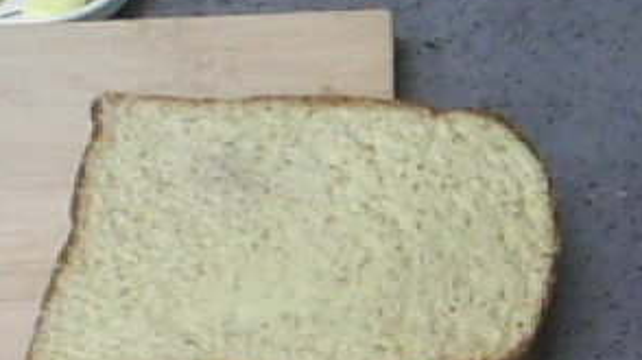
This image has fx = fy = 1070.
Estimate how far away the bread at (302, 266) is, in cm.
30.0
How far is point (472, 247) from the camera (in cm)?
29.9
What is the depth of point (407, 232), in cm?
30.3
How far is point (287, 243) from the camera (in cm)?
30.5
